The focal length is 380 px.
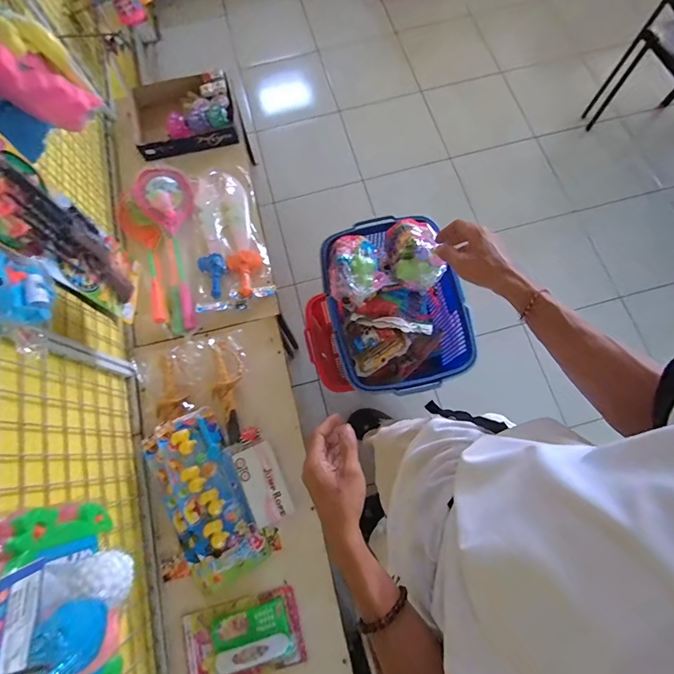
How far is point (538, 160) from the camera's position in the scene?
158.9 centimetres

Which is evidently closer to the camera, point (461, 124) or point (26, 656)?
point (26, 656)

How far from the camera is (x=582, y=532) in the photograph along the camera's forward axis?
23.6cm

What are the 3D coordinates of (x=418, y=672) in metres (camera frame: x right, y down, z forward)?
(0.078, 0.318, 0.360)

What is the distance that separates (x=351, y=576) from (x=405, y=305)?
0.60 m

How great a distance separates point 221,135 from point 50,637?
1.23 m

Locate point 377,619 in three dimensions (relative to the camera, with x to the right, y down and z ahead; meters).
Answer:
(0.040, 0.277, 0.372)

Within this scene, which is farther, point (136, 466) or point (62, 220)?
point (136, 466)

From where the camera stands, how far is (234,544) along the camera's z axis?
862 mm

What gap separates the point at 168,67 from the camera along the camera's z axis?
6.478 ft

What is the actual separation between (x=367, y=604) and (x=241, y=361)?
0.71 metres

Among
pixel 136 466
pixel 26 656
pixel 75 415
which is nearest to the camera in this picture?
pixel 26 656

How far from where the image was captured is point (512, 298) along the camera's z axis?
18.69 inches

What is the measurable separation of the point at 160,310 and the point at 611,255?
160.0 centimetres

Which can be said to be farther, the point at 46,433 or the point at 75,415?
the point at 75,415

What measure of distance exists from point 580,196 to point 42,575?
76.93 inches

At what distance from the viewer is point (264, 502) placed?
87.9 cm

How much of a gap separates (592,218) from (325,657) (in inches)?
64.99

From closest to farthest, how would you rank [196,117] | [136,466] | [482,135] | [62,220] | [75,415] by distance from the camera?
[62,220], [75,415], [136,466], [196,117], [482,135]

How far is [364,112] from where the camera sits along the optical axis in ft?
5.48

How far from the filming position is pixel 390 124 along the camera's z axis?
164.7 cm

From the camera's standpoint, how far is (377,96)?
1.85 metres

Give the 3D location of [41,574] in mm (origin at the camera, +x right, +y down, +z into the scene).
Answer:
(-325, 260, 418)
